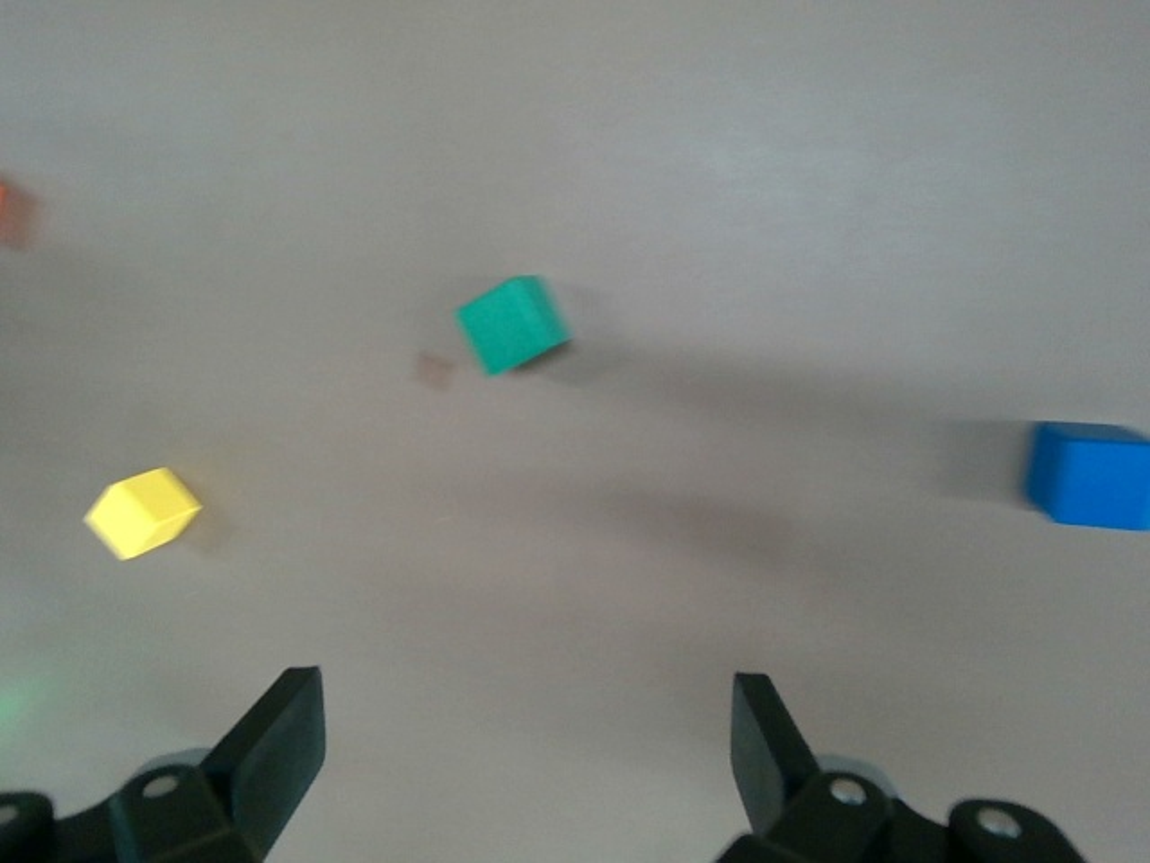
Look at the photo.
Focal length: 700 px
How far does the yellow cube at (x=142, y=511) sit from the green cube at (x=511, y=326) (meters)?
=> 0.365m
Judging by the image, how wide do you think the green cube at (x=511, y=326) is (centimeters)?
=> 6.5cm
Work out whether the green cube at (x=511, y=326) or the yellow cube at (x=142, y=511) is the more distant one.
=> the yellow cube
